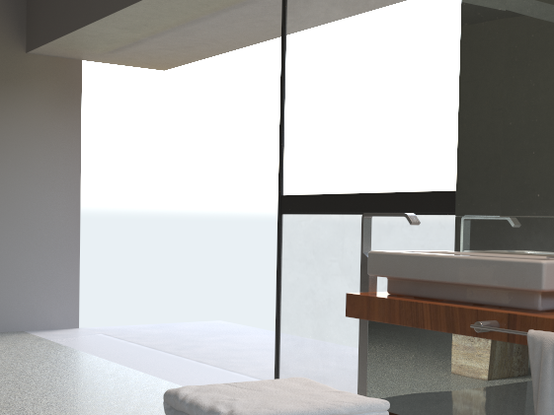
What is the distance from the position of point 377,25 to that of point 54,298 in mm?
3509

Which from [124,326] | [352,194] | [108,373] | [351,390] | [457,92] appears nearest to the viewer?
[352,194]

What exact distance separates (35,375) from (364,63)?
324 cm

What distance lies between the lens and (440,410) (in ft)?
8.82

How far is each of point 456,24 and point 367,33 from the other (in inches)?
31.9

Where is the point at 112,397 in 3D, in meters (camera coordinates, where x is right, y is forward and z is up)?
(-0.88, 4.60, -1.01)

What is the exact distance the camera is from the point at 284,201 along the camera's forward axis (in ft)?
14.1

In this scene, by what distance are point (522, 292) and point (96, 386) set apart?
9.95ft

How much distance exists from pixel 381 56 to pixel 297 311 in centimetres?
203

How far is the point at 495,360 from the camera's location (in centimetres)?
252

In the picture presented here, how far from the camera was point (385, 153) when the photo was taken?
6.18 meters

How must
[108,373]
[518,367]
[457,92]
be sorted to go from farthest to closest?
[457,92], [108,373], [518,367]

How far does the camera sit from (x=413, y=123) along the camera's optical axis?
6035 millimetres

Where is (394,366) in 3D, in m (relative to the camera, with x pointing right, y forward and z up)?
(0.39, 2.87, -0.53)

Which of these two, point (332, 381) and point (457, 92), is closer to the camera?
point (457, 92)

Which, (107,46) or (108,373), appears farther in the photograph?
(107,46)

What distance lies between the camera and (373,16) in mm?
6391

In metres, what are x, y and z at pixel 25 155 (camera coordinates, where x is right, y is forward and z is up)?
(-2.09, 7.30, 0.43)

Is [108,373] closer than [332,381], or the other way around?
[108,373]

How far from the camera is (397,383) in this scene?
2.86m

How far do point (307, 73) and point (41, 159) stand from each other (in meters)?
2.35

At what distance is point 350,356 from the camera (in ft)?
33.3

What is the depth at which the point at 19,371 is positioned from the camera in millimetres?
5350
